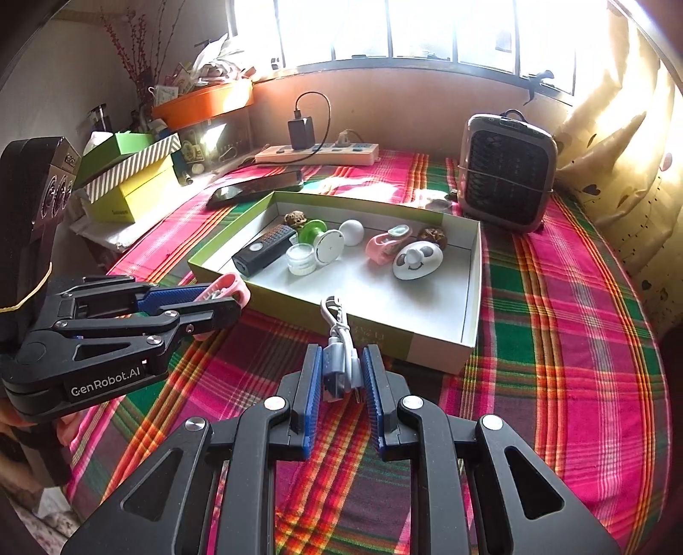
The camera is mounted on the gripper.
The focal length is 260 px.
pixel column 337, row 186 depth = 373 mm
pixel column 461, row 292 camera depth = 208 mm
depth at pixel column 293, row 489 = 117 mm
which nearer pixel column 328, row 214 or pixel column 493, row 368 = Pixel column 493, row 368
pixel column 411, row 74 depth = 407 mm
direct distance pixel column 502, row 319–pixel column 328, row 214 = 211 mm
